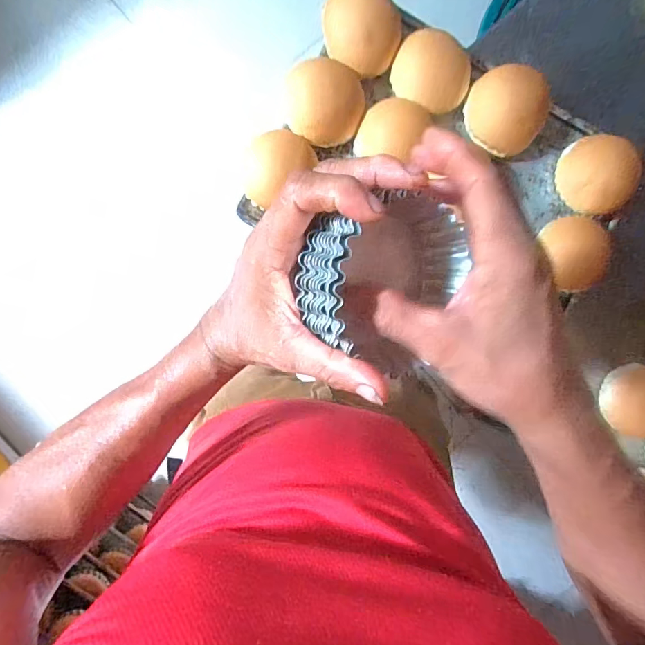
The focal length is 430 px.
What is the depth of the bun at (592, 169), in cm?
54.3
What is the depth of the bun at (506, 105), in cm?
52.9
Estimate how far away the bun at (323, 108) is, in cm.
50.2
